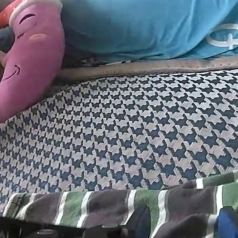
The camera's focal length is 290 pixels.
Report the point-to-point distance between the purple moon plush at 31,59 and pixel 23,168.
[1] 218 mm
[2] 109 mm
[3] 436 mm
[1] 218 mm
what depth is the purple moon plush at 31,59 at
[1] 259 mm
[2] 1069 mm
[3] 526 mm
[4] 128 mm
[3] 526 mm
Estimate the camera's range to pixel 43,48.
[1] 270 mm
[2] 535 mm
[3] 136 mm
[2] 535 mm
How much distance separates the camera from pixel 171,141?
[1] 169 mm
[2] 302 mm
[2] 302 mm
